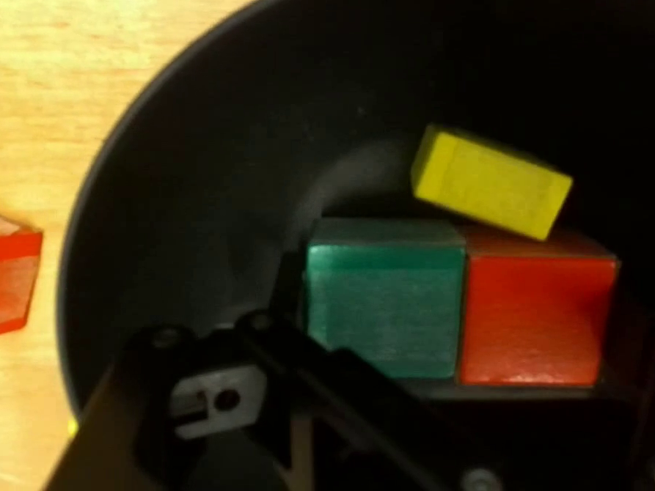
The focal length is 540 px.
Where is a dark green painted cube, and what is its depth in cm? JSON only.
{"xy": [386, 311], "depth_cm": 14.3}
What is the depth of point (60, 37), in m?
0.165
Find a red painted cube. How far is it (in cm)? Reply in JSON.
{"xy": [532, 318], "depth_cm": 14.1}
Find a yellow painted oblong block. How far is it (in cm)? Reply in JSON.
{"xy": [495, 186], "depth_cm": 13.5}
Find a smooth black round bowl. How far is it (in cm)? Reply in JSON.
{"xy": [202, 154], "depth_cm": 13.6}
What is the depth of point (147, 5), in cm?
16.0
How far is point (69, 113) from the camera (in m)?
0.172
